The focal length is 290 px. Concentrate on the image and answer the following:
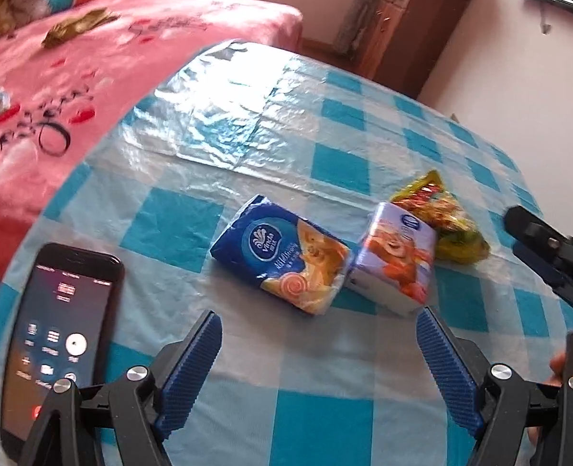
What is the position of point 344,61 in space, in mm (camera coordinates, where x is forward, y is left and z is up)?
(2198, -465, 1495)

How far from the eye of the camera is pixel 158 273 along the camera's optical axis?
6.39 inches

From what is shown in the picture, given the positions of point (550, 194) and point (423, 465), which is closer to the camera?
point (423, 465)

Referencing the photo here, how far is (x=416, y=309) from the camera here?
190 mm

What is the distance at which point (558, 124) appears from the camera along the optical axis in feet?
1.682

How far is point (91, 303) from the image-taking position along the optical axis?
0.434ft

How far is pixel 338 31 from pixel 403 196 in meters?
2.643

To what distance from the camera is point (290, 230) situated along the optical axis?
7.46 inches

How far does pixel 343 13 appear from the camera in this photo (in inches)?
79.57

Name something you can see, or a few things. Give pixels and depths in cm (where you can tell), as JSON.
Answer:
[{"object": "phone", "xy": [62, 344]}, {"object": "checked desk", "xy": [323, 430], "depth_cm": 13.0}, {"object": "blue tissue pack", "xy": [282, 265], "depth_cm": 17.3}]

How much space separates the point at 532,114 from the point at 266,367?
3.313 feet

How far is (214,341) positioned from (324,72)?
432mm

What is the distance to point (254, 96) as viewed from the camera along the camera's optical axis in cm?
30.8

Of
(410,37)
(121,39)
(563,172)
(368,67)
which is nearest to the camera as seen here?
(563,172)

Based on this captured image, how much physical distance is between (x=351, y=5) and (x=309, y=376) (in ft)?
8.963

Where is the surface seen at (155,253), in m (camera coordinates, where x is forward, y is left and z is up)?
(0.169, 0.082, -0.012)

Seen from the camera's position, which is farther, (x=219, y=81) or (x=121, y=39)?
(x=121, y=39)

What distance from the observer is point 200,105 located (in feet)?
0.897
